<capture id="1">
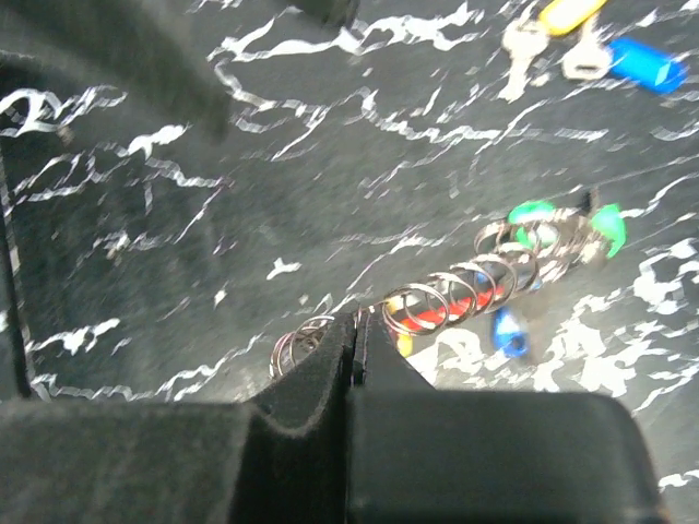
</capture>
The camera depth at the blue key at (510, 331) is 23.7 cm.
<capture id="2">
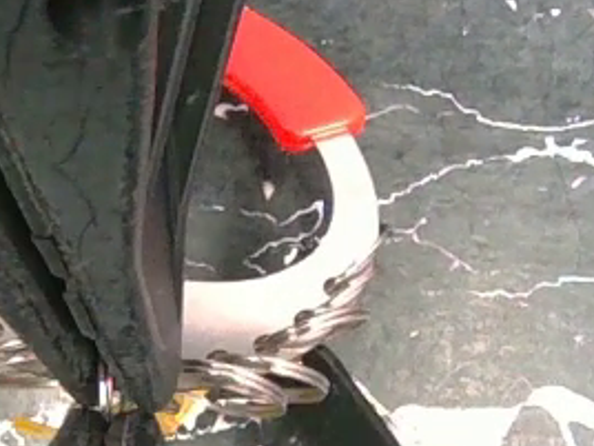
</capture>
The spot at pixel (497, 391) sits 20.9 cm from the camera.
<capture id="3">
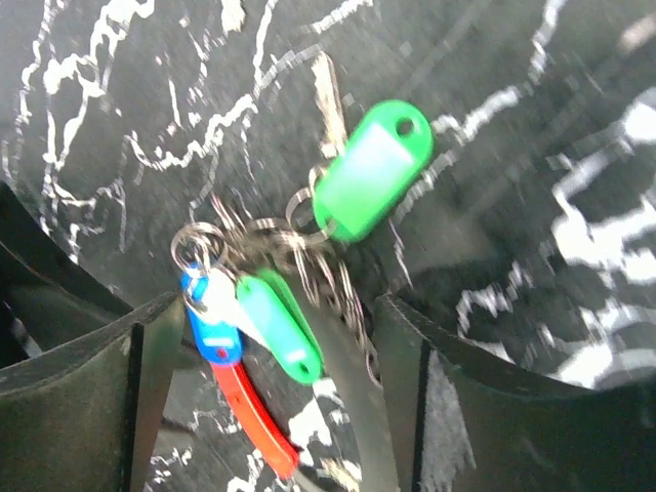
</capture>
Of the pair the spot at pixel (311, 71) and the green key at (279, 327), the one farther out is the green key at (279, 327).
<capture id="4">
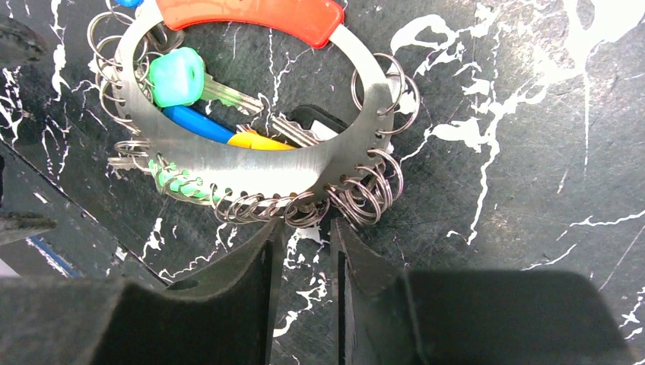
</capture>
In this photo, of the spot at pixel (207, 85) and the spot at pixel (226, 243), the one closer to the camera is the spot at pixel (207, 85).
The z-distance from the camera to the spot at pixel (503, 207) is 12.9 cm.
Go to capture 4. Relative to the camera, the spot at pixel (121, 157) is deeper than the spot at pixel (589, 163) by 7.6 cm.
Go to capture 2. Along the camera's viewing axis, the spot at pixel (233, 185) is 21.7 cm out.
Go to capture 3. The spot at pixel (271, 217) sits 17.2 cm from the camera.
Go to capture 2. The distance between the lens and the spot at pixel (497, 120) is 21.8 cm.
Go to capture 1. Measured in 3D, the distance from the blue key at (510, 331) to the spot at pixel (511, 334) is 0.2 cm.
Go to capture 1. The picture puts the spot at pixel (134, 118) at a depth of 27.3 cm.
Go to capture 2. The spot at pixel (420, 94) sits 22.0 cm from the camera.
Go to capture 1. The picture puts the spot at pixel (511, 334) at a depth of 23.7 cm.
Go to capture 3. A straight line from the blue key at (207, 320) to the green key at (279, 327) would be 4.0 cm long.
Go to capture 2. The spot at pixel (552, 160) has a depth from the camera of 21.6 cm.
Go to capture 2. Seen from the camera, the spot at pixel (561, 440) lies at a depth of 20.7 cm.
